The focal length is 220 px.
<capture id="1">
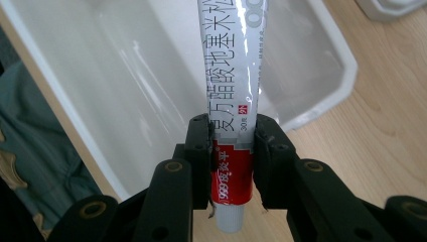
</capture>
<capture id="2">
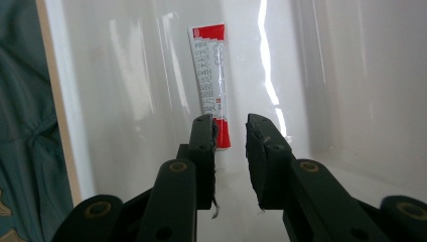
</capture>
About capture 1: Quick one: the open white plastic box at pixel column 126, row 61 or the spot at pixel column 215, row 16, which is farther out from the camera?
The open white plastic box at pixel column 126, row 61
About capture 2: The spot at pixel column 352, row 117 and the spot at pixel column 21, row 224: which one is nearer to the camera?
The spot at pixel column 352, row 117
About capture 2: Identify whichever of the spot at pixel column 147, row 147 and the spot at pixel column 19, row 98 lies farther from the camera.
The spot at pixel column 19, row 98
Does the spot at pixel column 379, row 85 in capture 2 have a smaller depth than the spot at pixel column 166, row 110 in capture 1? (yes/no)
Yes
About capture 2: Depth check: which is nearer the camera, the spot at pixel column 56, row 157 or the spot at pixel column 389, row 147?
The spot at pixel column 389, row 147
